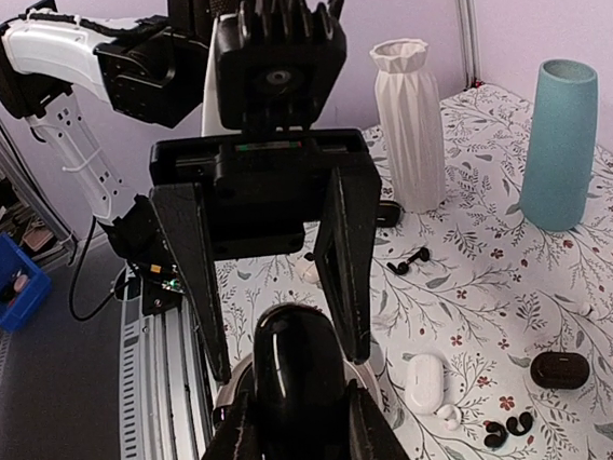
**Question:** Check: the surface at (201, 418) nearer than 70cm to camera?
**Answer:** Yes.

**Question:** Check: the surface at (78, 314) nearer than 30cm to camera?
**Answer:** No.

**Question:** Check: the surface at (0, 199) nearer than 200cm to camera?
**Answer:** Yes.

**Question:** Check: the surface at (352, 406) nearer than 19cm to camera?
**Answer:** Yes.

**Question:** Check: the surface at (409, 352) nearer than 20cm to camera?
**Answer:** No.

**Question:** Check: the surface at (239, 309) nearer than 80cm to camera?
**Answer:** Yes.

